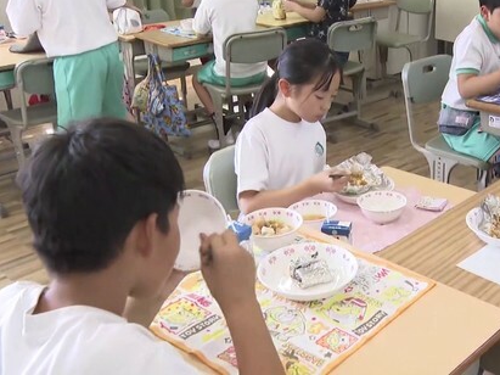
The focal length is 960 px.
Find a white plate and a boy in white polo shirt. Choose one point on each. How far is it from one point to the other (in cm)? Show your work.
White plate: pixel (290, 287), depth: about 201.7 cm
Boy in white polo shirt: pixel (225, 24), depth: about 461.2 cm
Difference in the image plane: about 107.7 cm
Depth difference = 461.2 - 201.7 = 259.5 cm
Straight-line distance = sqrt(difference in the image plane^2 + depth difference^2) = sqrt(107.7^2 + 259.5^2) = 281.0 cm
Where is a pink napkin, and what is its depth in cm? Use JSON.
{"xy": [385, 231], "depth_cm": 238.5}
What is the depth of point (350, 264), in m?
2.077
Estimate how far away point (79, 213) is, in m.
1.549
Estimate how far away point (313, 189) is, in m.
2.523
